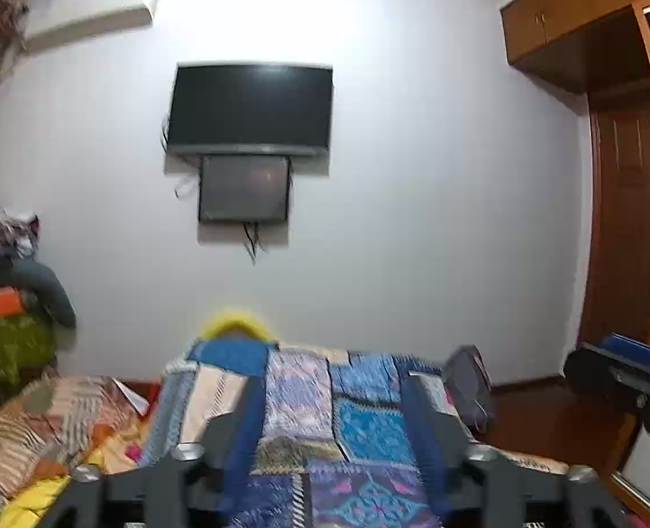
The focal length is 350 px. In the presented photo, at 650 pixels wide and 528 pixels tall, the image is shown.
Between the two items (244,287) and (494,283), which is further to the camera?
(494,283)

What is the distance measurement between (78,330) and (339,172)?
154.2cm

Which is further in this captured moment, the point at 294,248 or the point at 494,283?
the point at 494,283

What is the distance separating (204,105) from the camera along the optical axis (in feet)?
4.61

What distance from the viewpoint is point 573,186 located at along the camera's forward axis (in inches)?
72.68

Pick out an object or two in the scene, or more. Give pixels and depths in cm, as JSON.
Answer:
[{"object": "wooden door", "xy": [626, 214], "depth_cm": 149.2}, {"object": "television", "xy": [251, 108], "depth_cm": 144.3}, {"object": "patchwork bedspread", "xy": [369, 432], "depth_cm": 74.6}]

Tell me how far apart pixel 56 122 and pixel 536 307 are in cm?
294.9

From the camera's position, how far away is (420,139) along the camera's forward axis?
1.65m

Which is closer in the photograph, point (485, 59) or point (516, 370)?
point (485, 59)

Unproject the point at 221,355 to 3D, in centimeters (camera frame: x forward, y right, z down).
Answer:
(87.4, -27.2, 23.5)

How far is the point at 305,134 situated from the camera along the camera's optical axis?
149.7cm

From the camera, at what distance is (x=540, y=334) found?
1.92 meters

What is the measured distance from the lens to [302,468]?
478 mm

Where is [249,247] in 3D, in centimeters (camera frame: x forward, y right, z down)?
(158.8, -34.2, -7.8)

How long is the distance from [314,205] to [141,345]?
1091 millimetres

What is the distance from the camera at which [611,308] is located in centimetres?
158.3

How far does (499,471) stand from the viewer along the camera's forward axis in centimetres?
6.2

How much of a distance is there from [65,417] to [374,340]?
55.96 inches
